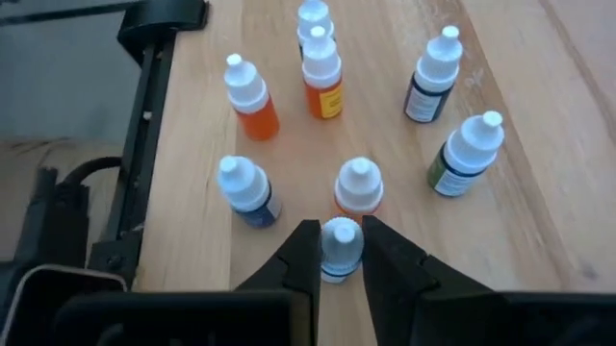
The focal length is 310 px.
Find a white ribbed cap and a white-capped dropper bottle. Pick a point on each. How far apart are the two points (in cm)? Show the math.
White ribbed cap: at (358, 188), depth ≈ 10.3 cm
White-capped dropper bottle: at (467, 153), depth ≈ 11.2 cm
Offset in the image plane ≈ 4.2 cm
Depth offset = 11.2 − 10.3 = 0.9 cm
Straight-line distance = √(offset in the image plane² + depth offset²) = √(4.2² + 0.9²) = 4.3 cm
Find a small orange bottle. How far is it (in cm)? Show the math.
Pixel: (246, 87)
Edges: (233, 105), (266, 88)
Size in pixels = √((266 − 233)² + (105 − 88)²) = 37 px
True size ≈ 1.7 cm
Depth = focal length × true size / size in pixels = 310 × 1.7 / 37 = 14.2 cm
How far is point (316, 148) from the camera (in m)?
0.159
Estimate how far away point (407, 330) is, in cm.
6.4
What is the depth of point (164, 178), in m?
0.162
